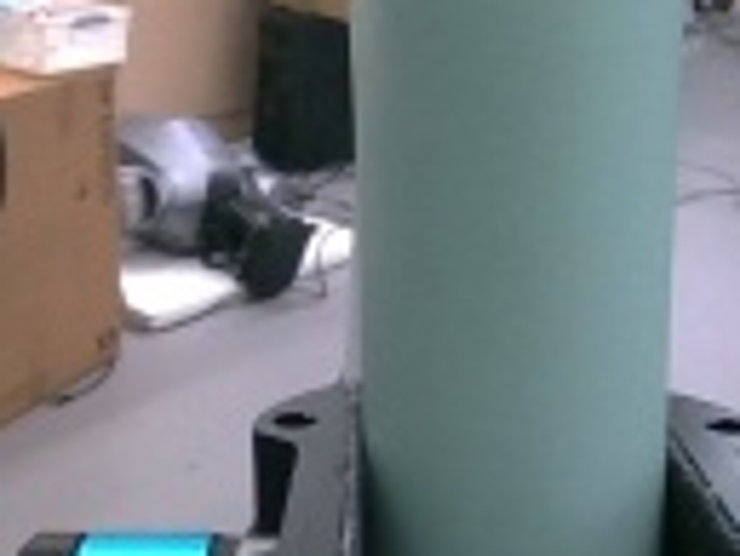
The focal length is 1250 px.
the surface at column 106, row 232 depth (from camera) (feet) = 7.1
the surface at column 232, row 260 depth (feet) = 8.8
sensor-to-surface at column 725, row 295 distance (feet) = 9.7
the surface at column 65, row 352 distance from the surface at column 725, row 295 (feet) = 5.2
nearer the camera, the surface at column 65, row 352 or the surface at column 559, row 535 = surface at column 559, row 535
distance from the surface at column 232, row 260 to the surface at column 106, row 232 (feet) = 1.8
depth at the surface at column 415, row 547 (feet) = 0.3
depth of the surface at column 20, row 318 (feet) = 6.5
